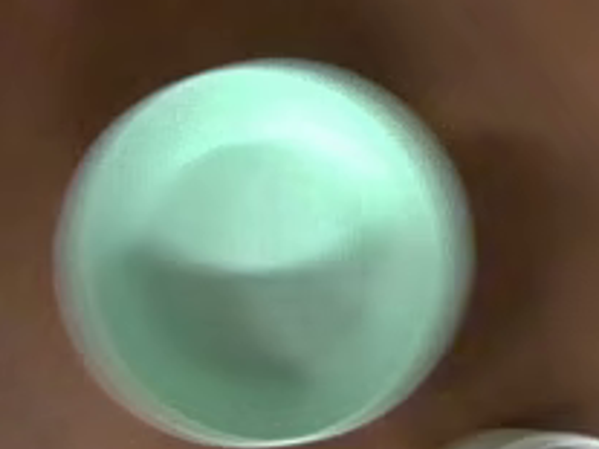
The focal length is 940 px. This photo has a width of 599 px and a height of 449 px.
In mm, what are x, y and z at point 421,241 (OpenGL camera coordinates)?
(43, -6, -325)

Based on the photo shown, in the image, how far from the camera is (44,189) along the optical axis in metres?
0.34

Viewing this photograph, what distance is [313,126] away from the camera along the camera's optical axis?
33.5cm

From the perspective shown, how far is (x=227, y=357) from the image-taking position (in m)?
0.34

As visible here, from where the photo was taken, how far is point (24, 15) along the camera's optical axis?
0.35 m

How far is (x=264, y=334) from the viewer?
0.34 metres

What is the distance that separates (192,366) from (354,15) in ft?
0.45

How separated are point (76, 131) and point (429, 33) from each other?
12.9 centimetres

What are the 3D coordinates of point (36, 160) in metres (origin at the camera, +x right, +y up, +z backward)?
(-0.088, 0.021, -0.344)

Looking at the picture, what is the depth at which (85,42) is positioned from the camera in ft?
1.14

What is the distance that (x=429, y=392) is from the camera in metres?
0.34

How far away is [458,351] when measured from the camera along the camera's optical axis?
1.133 ft

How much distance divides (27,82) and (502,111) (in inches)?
6.55

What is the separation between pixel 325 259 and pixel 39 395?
0.11 metres

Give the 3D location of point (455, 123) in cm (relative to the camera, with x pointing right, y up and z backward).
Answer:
(5.9, 3.7, -34.9)

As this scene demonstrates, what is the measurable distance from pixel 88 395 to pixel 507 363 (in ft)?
0.50

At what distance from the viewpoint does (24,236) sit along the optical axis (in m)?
0.34

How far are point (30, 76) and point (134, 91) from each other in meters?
0.03
